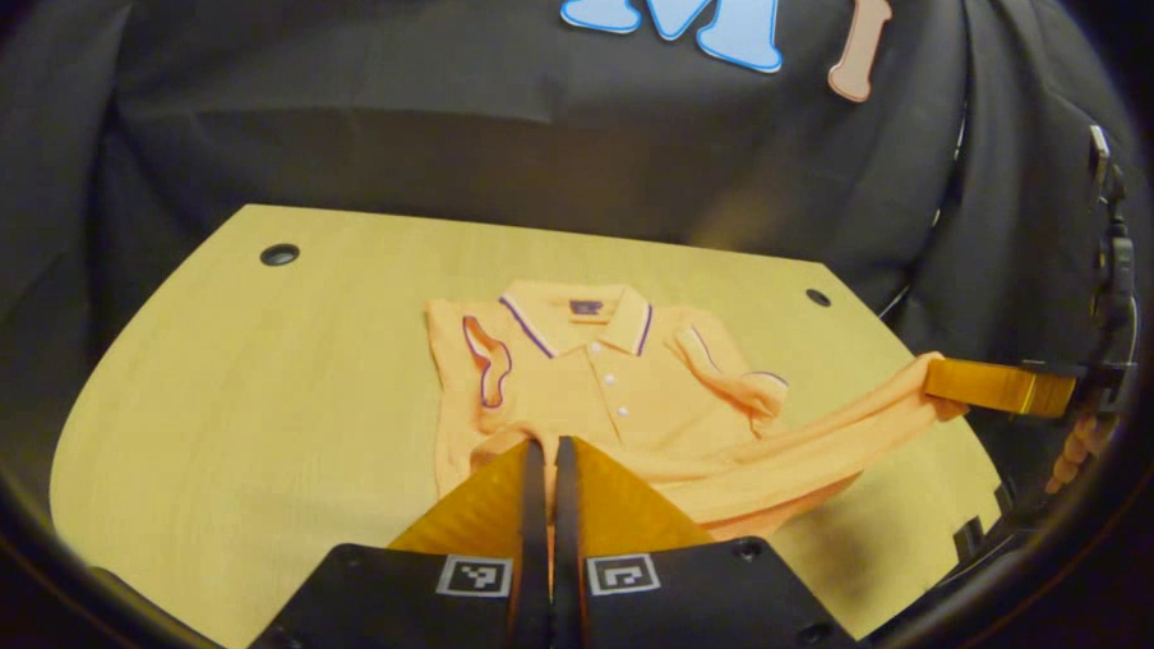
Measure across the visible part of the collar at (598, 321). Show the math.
Actual span ≈ 15.8 cm
Endpoints: (516, 318), (650, 324)
Span in the image = √((650 - 516)² + (324 - 318)²) = 134 px
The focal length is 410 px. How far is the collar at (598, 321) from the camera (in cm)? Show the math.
Depth = focal length · actual span / span in the image = 410 · 15.8 / 134 = 48.3 cm
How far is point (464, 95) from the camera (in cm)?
54.3
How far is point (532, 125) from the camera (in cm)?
57.6
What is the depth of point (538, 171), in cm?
61.9
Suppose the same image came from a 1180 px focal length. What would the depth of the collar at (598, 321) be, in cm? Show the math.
Depth = focal length · actual span / span in the image = 1180 · 15.8 / 134 = 139.1 cm
